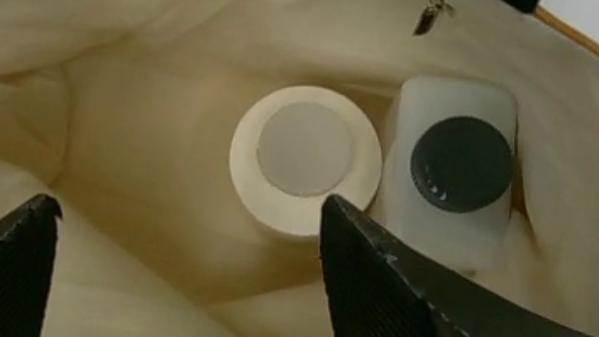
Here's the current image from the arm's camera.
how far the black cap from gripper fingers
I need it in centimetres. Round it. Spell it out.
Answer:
Fourteen centimetres.
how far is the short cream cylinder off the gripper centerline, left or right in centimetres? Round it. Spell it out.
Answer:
Right by five centimetres.
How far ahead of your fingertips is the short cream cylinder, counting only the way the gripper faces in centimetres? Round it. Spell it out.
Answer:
Eight centimetres.
